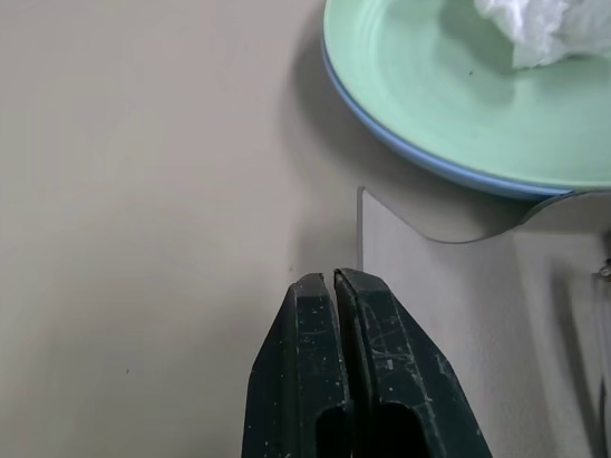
Input: Out of the point at (476, 321) and the point at (273, 376), which is closer in?
Output: point at (273, 376)
Input: Figure out whether the point at (594, 41) or the point at (492, 293) is nearer the camera.
Output: point at (492, 293)
Input: camera to the point at (193, 157) distance pls
(Unit: cm) Round it. Just the number.
Output: 19
Input: depth of the point at (270, 118)
(Unit: cm) Round it. Just the number.
Output: 20
Input: Could you estimate how far the point at (433, 72) is from the camera? (Unit: cm) Round it. Just the number.
Output: 19
